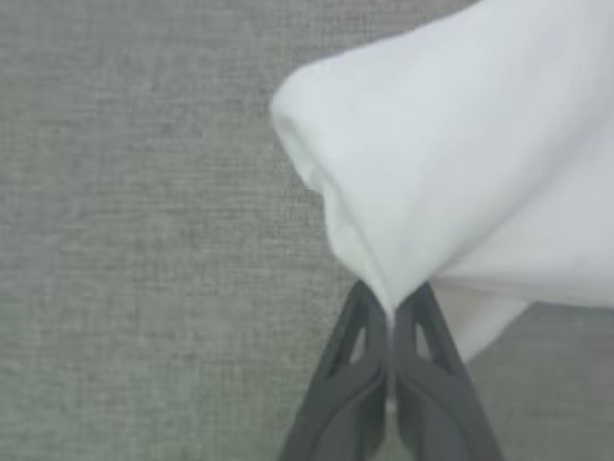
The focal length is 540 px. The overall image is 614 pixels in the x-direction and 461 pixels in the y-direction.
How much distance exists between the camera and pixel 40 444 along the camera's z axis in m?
0.136

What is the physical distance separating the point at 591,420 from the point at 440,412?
72mm

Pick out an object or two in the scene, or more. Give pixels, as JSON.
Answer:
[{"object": "white sleeve", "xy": [503, 146]}]

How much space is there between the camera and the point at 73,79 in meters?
0.161

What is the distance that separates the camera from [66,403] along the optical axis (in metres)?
0.137

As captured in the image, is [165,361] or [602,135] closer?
[602,135]

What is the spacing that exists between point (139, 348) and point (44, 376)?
0.077ft

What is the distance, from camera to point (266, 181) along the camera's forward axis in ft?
0.469

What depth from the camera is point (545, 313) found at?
0.404 feet

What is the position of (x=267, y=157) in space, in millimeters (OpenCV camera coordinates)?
(-10, -19, 144)

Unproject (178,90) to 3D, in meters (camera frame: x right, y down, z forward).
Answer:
(-0.034, -0.037, 0.154)

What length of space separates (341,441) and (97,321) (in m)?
0.091

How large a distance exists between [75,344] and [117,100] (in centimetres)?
6.4

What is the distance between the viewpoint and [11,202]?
15.3 cm

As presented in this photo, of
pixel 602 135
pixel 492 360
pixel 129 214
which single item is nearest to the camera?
pixel 602 135

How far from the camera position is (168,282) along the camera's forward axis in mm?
141

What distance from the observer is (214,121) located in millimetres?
150

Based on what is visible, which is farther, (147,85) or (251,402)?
(147,85)
